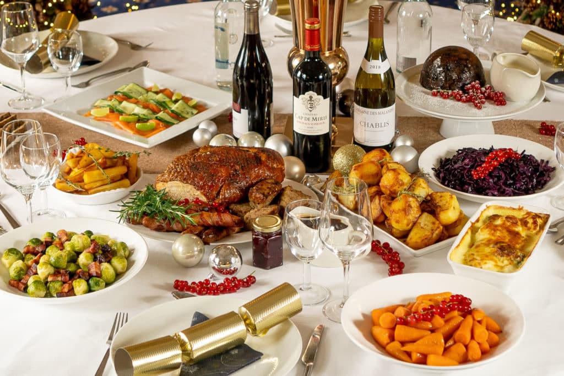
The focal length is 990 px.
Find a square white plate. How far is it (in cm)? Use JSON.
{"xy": [146, 80], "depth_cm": 235.2}
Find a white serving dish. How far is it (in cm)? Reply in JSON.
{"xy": [430, 284], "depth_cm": 150.6}
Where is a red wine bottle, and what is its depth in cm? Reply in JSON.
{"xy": [312, 103], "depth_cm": 182.0}
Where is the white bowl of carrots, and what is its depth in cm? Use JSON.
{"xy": [432, 330], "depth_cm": 140.8}
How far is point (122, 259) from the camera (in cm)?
157.5
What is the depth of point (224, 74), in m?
2.314
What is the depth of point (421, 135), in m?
2.135
